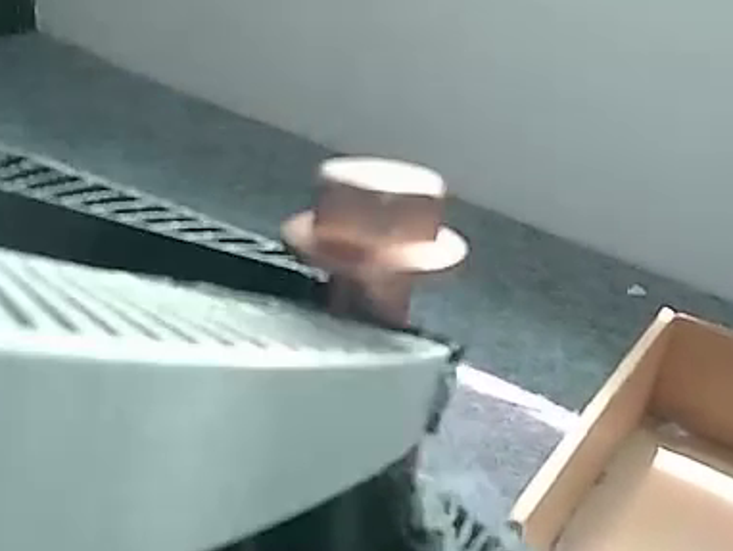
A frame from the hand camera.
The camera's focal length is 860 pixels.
[request] Is the surface at 461,292 nearer to the camera than the surface at 47,175, or the other way round?
A. the surface at 461,292 B. the surface at 47,175
[reply] B. the surface at 47,175
[request] Is the surface at 56,212 nearer to the camera than the surface at 553,87, or the other way round?
A. the surface at 553,87 B. the surface at 56,212
[reply] B. the surface at 56,212
[request] Is the surface at 716,237 nearer to the camera than the surface at 419,542, or the other way round?
A. the surface at 419,542 B. the surface at 716,237
[reply] A. the surface at 419,542
[request] What's the z-distance of the surface at 336,150 from the camera?
A. 584 mm B. 281 mm C. 136 mm
[reply] A. 584 mm
[request] What's the straight distance from the surface at 553,87 over to the surface at 461,292?
A. 91 mm B. 136 mm
[reply] B. 136 mm
